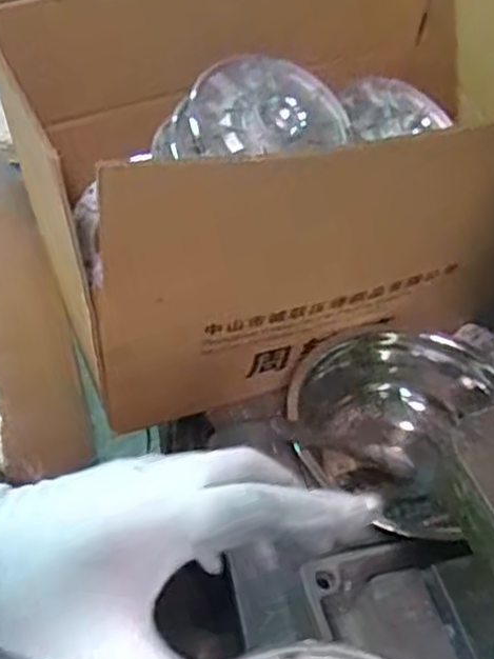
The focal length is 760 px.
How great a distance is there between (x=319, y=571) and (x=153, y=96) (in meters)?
0.496

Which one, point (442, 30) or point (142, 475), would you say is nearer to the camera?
point (142, 475)

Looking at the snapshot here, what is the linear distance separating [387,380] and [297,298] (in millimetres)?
143

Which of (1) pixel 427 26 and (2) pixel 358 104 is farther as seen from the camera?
(1) pixel 427 26

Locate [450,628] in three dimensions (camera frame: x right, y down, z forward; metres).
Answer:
(0.155, 0.230, 0.580)

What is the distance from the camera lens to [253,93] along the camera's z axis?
625 millimetres

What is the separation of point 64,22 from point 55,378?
35.6 centimetres

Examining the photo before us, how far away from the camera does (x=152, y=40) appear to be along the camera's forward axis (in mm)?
747

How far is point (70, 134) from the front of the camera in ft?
2.548

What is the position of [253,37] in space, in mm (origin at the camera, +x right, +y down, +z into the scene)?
(4, -291, 795)

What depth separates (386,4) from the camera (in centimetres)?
80.0

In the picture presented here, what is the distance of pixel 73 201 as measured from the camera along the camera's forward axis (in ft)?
2.263

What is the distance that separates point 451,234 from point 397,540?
270 mm

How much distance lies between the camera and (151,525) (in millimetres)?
270

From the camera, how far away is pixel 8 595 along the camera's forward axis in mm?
262

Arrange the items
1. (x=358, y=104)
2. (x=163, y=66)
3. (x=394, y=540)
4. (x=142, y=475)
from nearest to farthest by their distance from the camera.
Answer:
(x=142, y=475), (x=394, y=540), (x=358, y=104), (x=163, y=66)

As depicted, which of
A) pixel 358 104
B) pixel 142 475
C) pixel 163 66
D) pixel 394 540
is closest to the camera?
pixel 142 475

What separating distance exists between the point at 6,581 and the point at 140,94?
0.615 meters

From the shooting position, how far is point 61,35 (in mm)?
701

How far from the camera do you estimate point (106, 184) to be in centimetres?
53.3

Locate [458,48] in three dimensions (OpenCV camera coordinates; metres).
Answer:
(0.209, -0.278, 0.810)

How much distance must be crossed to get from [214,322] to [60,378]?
0.239m

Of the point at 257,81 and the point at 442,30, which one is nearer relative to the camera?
the point at 257,81
